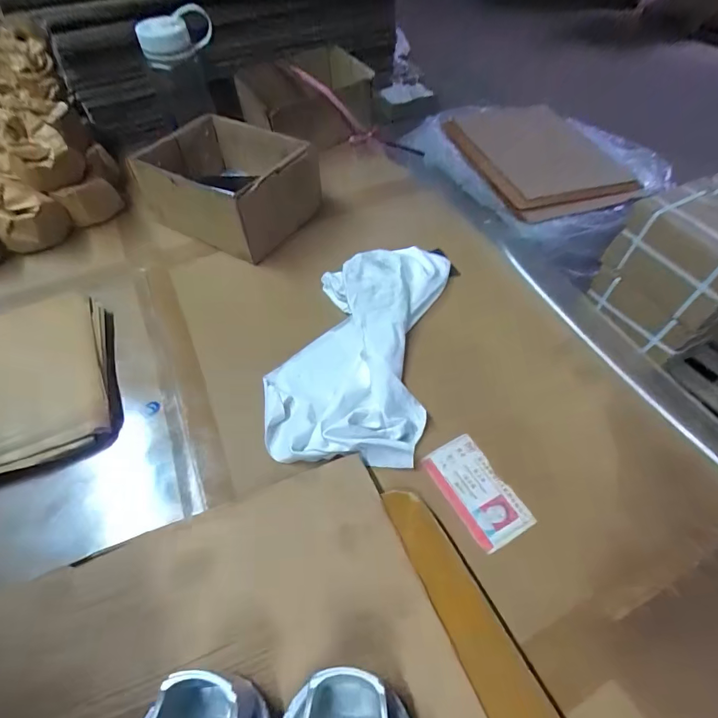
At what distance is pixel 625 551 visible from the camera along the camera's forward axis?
0.321 meters

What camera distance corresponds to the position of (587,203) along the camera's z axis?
4.423 feet

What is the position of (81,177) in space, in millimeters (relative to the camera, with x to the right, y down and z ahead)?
(-390, -255, 580)

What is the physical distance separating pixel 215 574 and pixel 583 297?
1.423 meters

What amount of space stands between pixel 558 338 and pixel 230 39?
26.61 inches

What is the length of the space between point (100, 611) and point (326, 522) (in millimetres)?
172

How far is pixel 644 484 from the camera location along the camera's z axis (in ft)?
1.155

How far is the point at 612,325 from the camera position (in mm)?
1310

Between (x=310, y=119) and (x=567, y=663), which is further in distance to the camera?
(x=310, y=119)

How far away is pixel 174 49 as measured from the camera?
0.557 meters

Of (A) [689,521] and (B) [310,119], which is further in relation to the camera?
(B) [310,119]

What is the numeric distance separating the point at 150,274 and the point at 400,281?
331mm

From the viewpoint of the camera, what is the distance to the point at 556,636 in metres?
0.290

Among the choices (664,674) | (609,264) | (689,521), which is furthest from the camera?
(609,264)

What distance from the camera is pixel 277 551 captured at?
0.320 meters

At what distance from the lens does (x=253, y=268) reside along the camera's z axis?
0.540 metres

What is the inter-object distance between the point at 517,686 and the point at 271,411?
275 millimetres

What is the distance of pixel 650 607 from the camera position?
298mm

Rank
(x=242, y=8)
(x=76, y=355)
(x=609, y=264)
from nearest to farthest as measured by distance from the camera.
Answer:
1. (x=76, y=355)
2. (x=242, y=8)
3. (x=609, y=264)

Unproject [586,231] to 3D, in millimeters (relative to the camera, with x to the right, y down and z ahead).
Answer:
(737, -412, 1336)

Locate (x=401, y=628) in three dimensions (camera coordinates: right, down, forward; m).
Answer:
(0.029, 0.183, 0.279)

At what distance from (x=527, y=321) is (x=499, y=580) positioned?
27.9 centimetres

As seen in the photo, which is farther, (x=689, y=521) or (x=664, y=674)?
(x=689, y=521)
